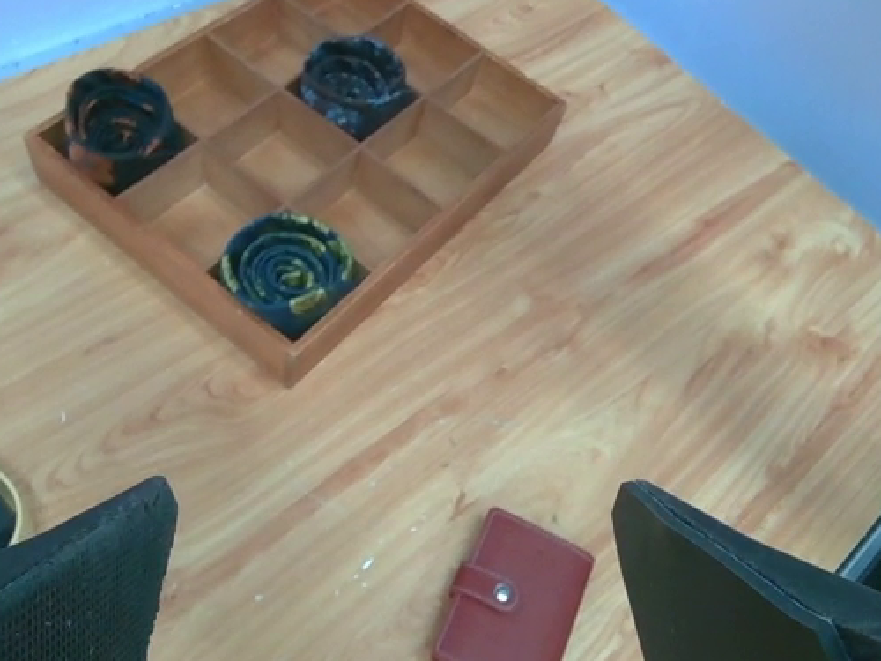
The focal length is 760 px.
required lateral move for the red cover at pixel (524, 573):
right
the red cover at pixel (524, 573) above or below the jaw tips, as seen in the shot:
below
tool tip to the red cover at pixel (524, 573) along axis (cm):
13.5
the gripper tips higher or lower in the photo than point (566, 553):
higher
